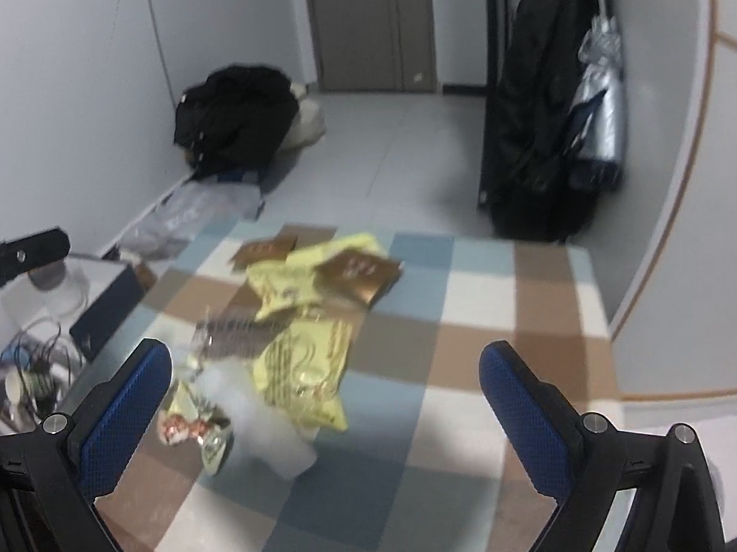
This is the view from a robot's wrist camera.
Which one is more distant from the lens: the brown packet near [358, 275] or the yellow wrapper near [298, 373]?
brown packet

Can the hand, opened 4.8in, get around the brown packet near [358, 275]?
Yep

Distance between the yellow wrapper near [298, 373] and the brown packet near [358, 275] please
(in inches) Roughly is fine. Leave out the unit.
4

